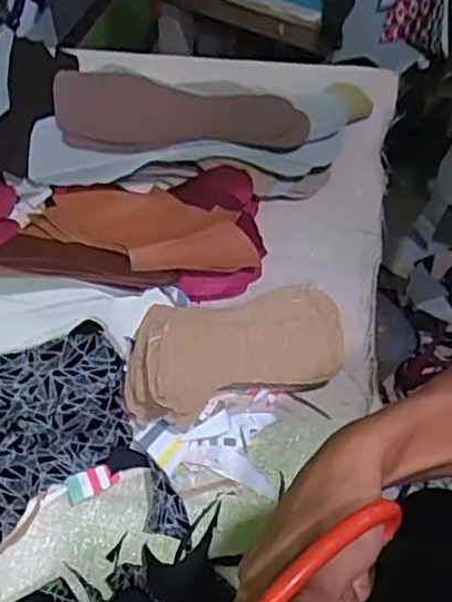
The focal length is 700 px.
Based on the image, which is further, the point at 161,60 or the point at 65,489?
the point at 161,60

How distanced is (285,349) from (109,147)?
0.927 ft

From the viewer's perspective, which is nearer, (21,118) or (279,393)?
(279,393)

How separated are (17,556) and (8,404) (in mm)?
127

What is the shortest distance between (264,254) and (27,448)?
296 millimetres

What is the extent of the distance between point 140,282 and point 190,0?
0.629m

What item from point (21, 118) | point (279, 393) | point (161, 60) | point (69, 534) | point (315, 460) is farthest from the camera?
point (161, 60)

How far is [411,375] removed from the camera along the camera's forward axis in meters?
1.370

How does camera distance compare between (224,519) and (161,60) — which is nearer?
(224,519)

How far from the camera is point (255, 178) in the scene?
0.730m

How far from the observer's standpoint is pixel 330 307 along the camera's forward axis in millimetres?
626

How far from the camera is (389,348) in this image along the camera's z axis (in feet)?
4.426

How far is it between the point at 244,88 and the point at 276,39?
1.200 feet

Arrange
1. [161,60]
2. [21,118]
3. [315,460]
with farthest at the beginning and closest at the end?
1. [161,60]
2. [21,118]
3. [315,460]

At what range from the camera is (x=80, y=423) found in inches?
22.65

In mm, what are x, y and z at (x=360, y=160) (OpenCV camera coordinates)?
(142, -143, 778)

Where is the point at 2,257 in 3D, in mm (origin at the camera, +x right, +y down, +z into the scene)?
(-206, -36, 655)

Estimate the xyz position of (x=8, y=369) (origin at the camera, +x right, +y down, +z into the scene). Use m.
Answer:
(-0.184, 0.060, 0.583)

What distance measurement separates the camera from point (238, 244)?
26.73 inches

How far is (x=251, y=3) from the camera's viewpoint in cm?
106.8

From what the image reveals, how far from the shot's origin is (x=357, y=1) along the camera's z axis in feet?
3.308

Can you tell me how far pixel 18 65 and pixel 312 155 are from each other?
0.311m

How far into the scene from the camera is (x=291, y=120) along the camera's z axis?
2.472ft
